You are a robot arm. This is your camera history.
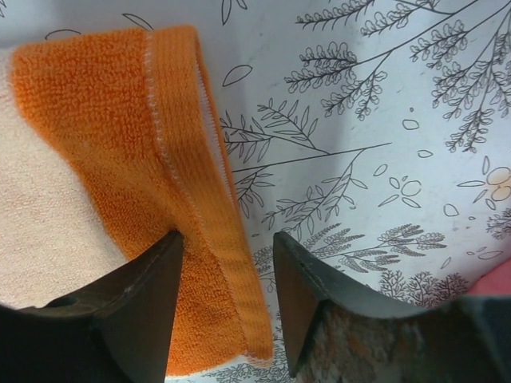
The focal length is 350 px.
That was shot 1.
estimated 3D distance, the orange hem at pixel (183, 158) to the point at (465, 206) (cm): 13
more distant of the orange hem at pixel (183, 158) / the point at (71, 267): point at (71, 267)
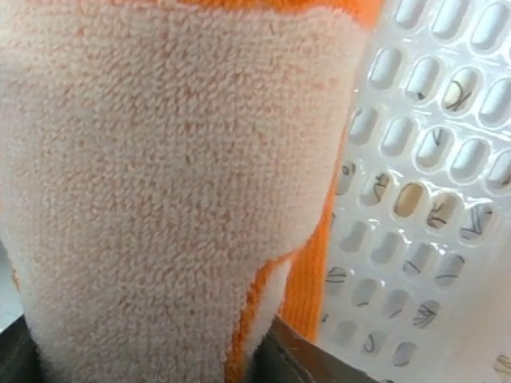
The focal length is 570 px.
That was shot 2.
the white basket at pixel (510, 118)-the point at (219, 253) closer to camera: point at (219, 253)
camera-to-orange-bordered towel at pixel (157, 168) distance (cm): 8
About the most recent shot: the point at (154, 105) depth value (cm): 8
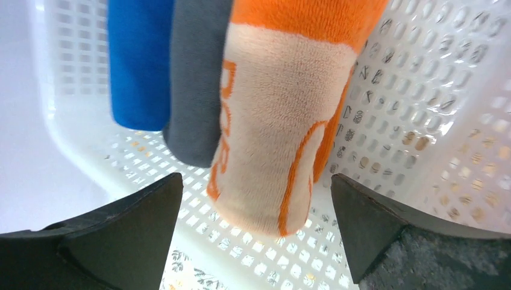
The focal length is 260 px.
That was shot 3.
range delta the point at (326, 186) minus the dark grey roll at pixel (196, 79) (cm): 5
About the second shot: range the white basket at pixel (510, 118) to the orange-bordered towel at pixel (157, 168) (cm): 11
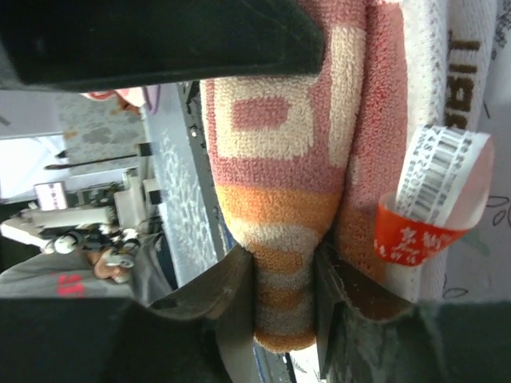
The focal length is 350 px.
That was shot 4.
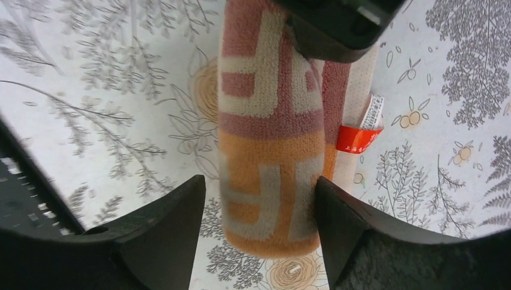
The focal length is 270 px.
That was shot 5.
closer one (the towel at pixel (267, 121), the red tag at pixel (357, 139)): towel
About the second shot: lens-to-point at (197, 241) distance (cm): 9
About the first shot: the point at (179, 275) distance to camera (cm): 14
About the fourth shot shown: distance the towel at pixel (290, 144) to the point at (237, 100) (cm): 2
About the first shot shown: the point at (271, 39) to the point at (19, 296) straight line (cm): 16
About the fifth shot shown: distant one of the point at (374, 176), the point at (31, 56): point at (374, 176)
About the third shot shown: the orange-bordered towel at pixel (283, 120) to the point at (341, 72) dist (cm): 4
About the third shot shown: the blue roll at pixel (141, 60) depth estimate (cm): 21
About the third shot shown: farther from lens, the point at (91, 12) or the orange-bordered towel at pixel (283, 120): point at (91, 12)
